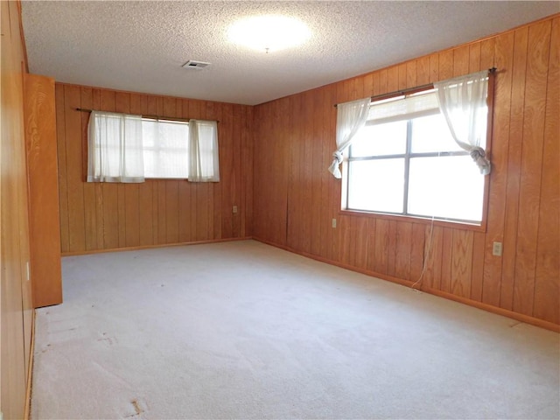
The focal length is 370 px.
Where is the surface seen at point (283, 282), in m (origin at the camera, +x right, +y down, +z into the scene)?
(0.04, 0.78, 4.03)

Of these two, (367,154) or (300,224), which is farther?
(300,224)

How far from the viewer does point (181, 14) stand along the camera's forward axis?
2787 mm

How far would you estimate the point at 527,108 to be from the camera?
9.63 feet

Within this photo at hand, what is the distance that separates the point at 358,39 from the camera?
3.24m

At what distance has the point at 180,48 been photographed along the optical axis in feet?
11.6

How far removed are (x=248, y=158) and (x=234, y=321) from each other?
4.15 m

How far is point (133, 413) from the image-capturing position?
1.79 meters

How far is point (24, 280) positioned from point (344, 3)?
104 inches

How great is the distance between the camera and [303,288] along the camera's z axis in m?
3.81

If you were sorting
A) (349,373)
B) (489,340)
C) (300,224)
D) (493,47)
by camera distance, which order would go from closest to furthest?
1. (349,373)
2. (489,340)
3. (493,47)
4. (300,224)

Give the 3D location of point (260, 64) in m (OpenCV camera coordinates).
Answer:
(-0.21, -1.57, 4.03)

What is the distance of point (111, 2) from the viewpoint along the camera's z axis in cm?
262

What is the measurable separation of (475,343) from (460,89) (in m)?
2.15

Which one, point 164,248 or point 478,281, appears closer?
point 478,281

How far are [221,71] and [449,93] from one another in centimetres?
246

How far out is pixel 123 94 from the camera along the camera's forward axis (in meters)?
5.48

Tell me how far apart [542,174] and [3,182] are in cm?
335

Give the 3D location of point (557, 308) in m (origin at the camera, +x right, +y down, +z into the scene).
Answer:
(2.07, 0.73, 2.79)

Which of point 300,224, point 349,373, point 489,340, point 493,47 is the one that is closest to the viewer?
point 349,373

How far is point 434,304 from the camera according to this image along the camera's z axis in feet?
11.0

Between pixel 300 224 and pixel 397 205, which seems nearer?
pixel 397 205

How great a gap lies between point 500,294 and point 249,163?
4.53 m
